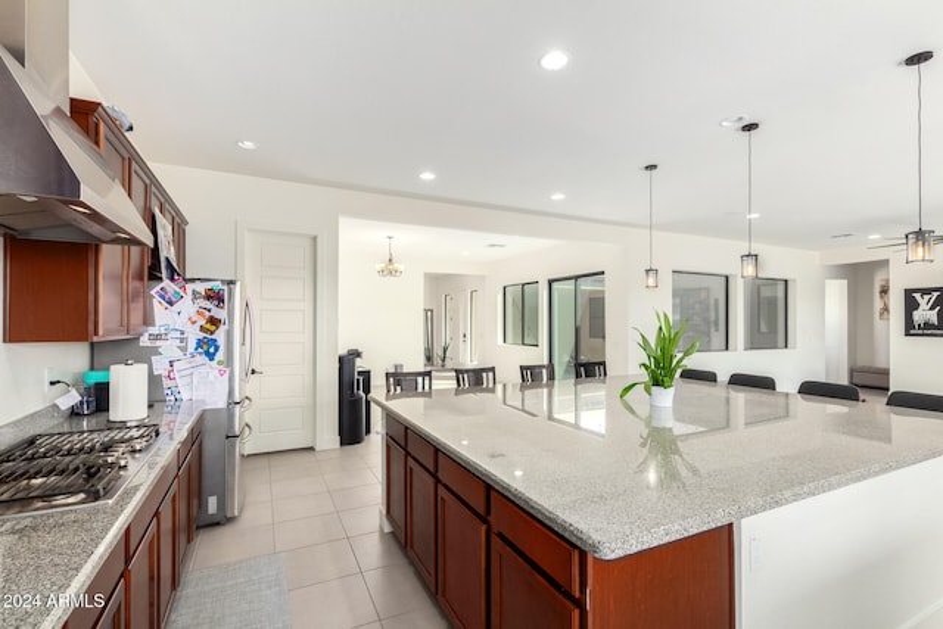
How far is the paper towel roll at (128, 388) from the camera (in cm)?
224.0
